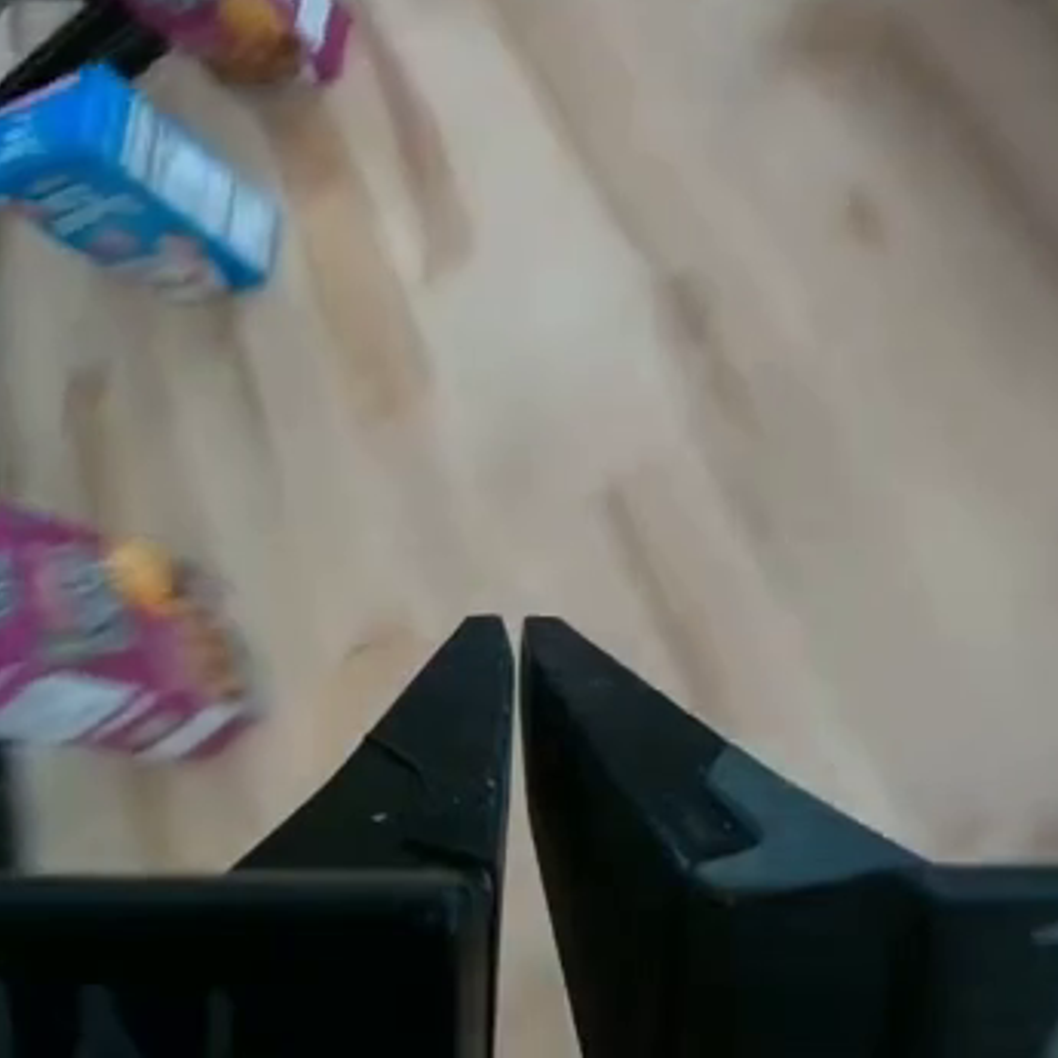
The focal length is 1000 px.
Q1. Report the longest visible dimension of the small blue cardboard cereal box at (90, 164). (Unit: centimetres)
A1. 13.4 centimetres

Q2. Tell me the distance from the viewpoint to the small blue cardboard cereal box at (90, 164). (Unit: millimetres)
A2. 415 millimetres

